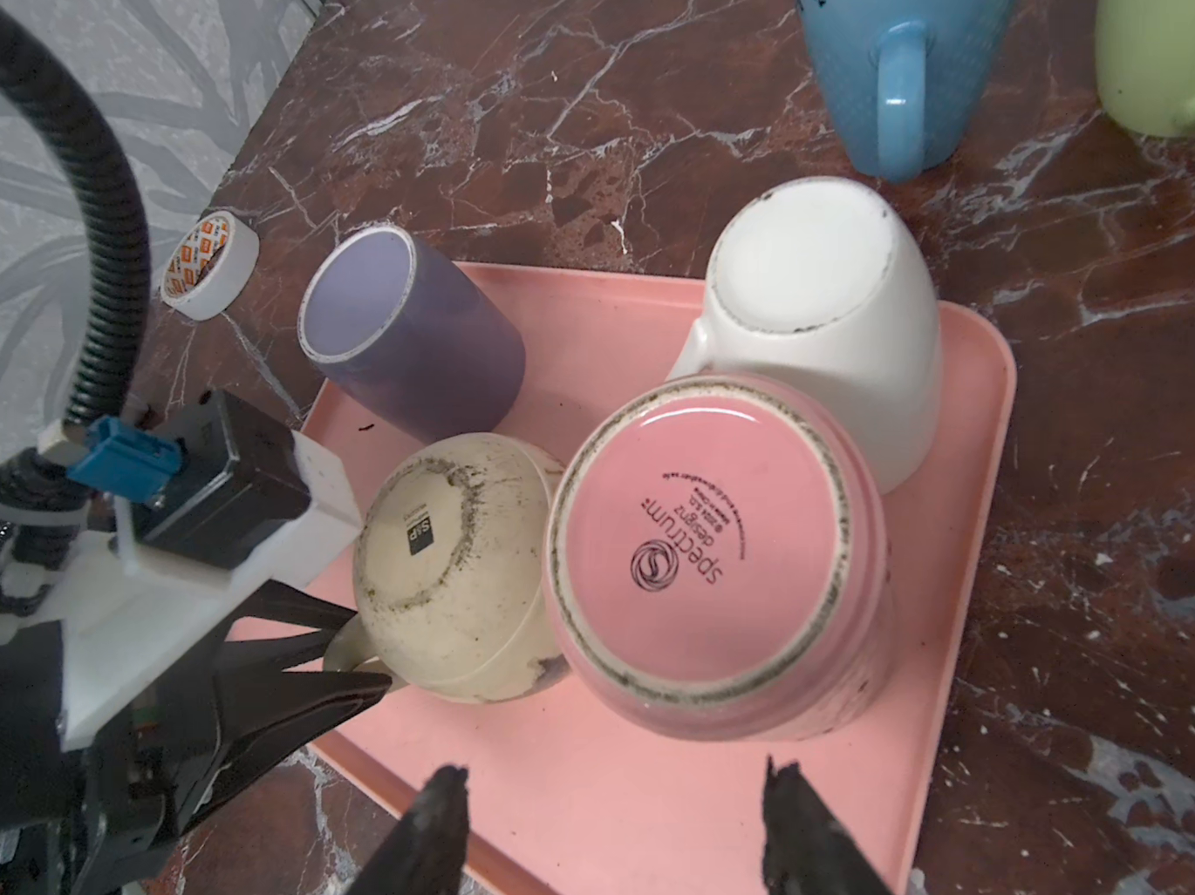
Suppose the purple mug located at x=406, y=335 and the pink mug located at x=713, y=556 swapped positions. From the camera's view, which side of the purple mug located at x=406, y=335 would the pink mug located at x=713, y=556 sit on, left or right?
Left.
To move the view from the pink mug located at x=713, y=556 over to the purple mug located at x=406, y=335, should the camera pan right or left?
Left.
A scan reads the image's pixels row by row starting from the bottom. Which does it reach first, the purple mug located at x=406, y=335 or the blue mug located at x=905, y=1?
The purple mug.
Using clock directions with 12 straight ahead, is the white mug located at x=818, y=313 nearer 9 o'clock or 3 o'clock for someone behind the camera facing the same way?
3 o'clock.
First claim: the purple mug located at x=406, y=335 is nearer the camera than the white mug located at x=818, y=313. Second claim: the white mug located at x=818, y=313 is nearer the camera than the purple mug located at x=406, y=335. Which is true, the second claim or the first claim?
The second claim.
